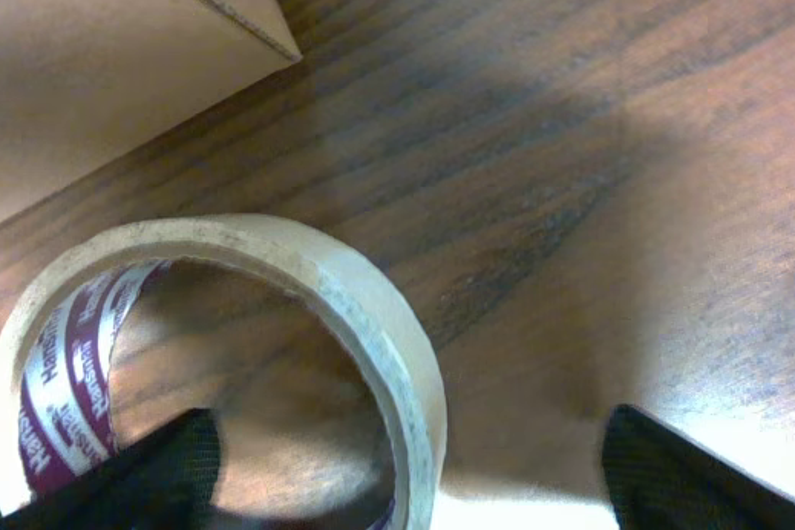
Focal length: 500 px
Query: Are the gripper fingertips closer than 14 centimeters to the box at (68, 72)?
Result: yes
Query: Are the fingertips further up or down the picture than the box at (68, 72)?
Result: down
